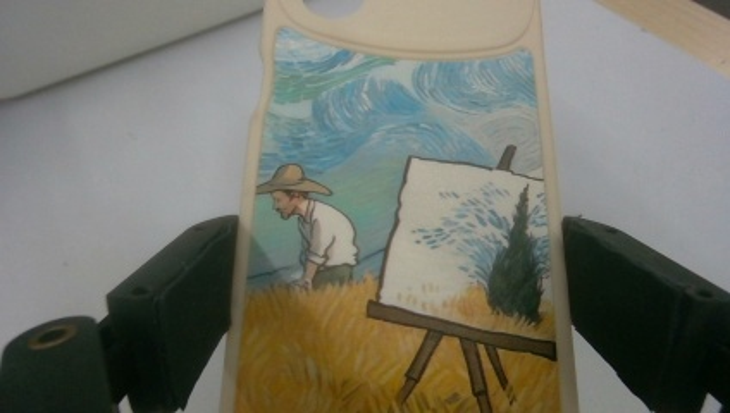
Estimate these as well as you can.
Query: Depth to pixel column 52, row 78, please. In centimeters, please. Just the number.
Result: 22.0
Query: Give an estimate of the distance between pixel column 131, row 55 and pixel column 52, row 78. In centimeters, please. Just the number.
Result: 4.5
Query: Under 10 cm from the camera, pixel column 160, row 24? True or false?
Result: false
